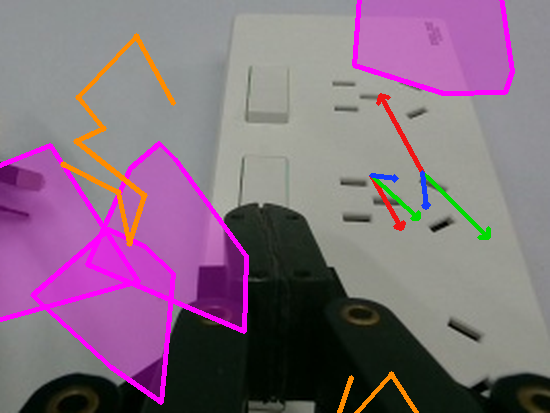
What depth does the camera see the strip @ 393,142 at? 14.5 cm
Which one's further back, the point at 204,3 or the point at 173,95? The point at 204,3
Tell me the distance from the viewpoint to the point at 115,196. 15.7 cm
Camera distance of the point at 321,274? 7.6 cm
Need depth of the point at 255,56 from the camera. 16.7 cm
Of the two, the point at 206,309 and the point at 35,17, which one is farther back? The point at 35,17
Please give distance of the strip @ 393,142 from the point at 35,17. 19.3 cm
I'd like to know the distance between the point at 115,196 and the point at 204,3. 12.7 cm
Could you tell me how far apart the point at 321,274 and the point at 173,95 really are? 13.8 cm
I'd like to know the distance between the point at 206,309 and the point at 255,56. 12.1 cm
